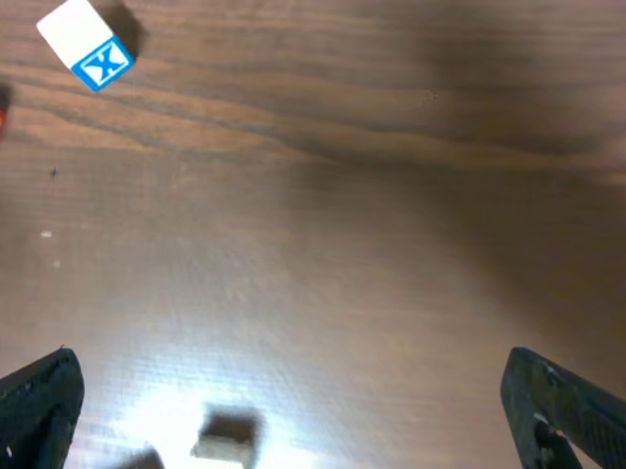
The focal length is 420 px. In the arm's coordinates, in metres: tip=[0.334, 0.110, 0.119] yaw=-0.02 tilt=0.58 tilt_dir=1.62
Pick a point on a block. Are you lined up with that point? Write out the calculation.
Block: pixel (90, 51)
Spot straight below the gripper: (297, 334)
Offset right in the picture ~ -0.107 m
Offset up in the picture ~ 0.145 m
Picture right, in the arm's axes = (cos(yaw), sin(yaw)) = (cos(-0.02), sin(-0.02)) = (1.000, -0.020)
Picture up, in the arm's axes = (-sin(yaw), cos(yaw)) = (0.020, 1.000)
Move = offset right * picture right + offset up * picture up = -0.107 * (1.000, -0.020) + 0.145 * (0.020, 1.000) = (-0.104, 0.147) m
New position = tip + move = (0.334, 0.110) + (-0.104, 0.147) = (0.230, 0.257) m
Distance to move = sqrt((-0.104)**2 + 0.147**2) = 0.180 m
Lined up (within 0.02 m)? 0.180 >= 0.02, so no
